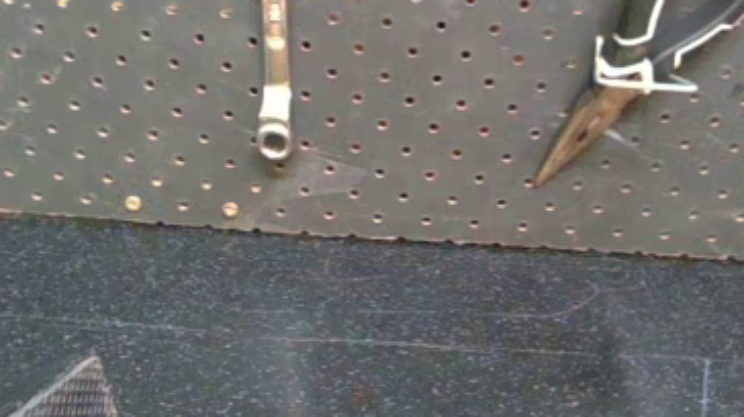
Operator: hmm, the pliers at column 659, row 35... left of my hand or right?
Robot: Right
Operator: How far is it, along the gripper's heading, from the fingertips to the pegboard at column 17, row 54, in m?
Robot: 0.226m
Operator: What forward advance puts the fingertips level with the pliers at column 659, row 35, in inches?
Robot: 9.7in
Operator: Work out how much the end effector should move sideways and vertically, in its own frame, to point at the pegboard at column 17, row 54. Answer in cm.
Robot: Left by 21.1cm and down by 3.0cm
